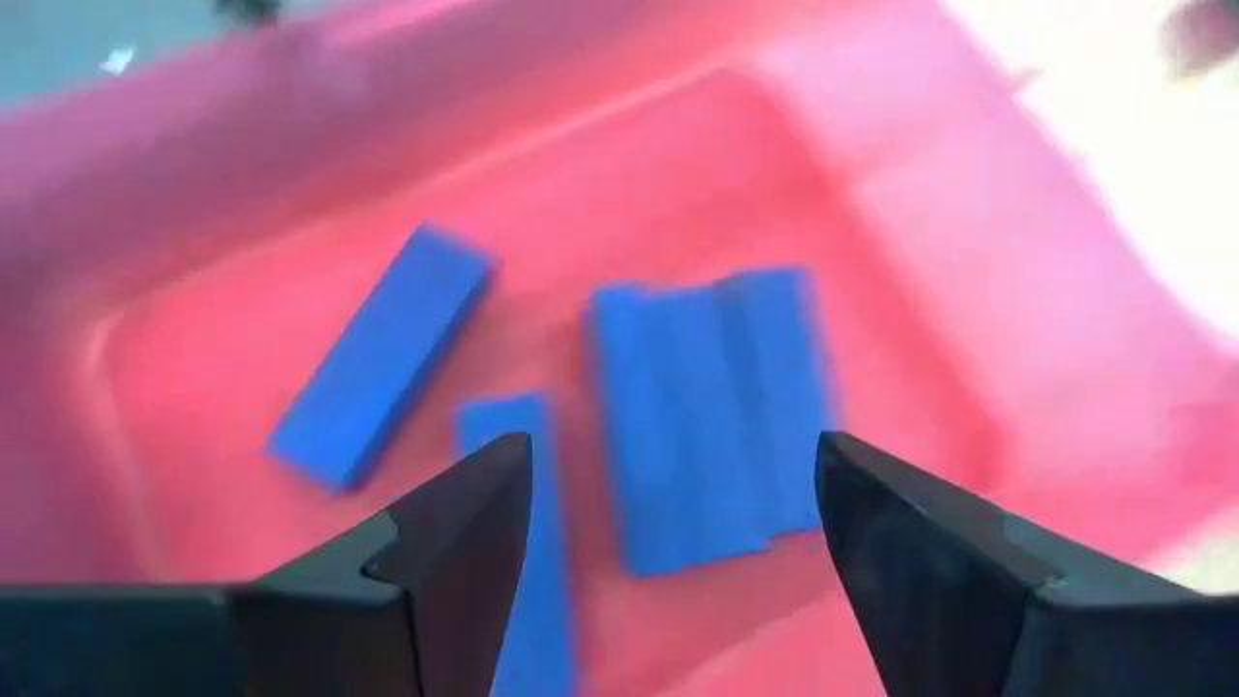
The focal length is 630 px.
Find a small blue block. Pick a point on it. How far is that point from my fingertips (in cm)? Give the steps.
Where the fingertips would meet: at (682, 463), depth ≈ 11.0 cm
Small blue block: at (785, 386), depth ≈ 16.8 cm
Forward = object depth - fingertip depth = 16.8 - 11.0 = 5.8 cm
Right of the fingertips ≈ 3.3 cm
Down from the fingertips ≈ -1.0 cm
Distance = sqrt(forward^2 + right^2 + down^2) = sqrt(5.8^2 + 3.3^2 + (-1.0)^2) = 6.7 cm
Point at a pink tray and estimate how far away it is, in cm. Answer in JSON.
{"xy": [668, 142], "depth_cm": 21.0}
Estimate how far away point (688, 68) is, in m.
0.218
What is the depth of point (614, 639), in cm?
16.9
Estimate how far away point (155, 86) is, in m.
0.152
